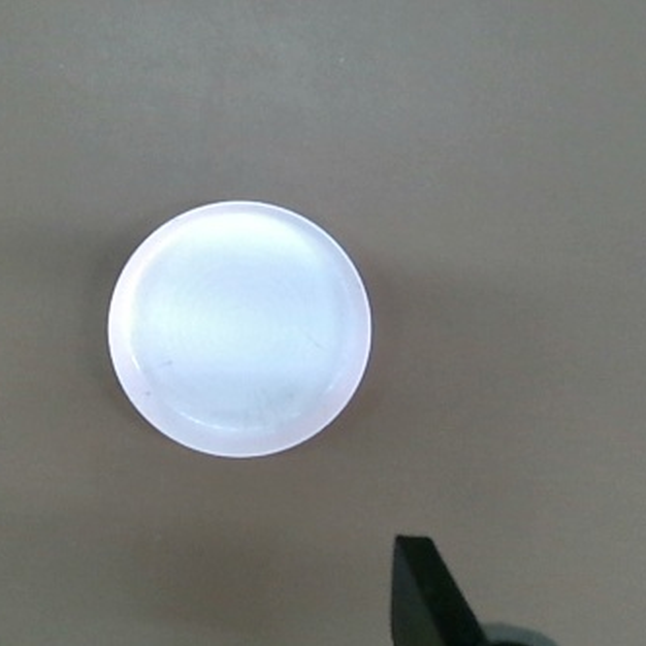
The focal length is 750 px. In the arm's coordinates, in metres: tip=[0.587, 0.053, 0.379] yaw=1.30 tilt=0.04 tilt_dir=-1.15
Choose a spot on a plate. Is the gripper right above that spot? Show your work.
Plate: pixel (237, 324)
Spot straight below the gripper: (226, 288)
Error right in the image ≈ 0.007 m
Error up in the image ≈ -0.027 m
Image right, in the arm's axes = (cos(yaw), sin(yaw)) = (cos(1.30), sin(1.30)) = (0.267, 0.964)
Image up, in the arm's axes = (-sin(yaw), cos(yaw)) = (-0.964, 0.267)
Move = error right × image right + error up × image up = 0.007 × (0.267, 0.964) + (-0.027) × (-0.964, 0.267) = (0.028, 0.000) m
New position = tip + move = (0.587, 0.053) + (0.028, 0.000) = (0.615, 0.053) m
Length of the move = √(0.028² + 0.000²) = 0.028 m
Lined up (within 0.02 m)? 0.028 ≥ 0.02, so no
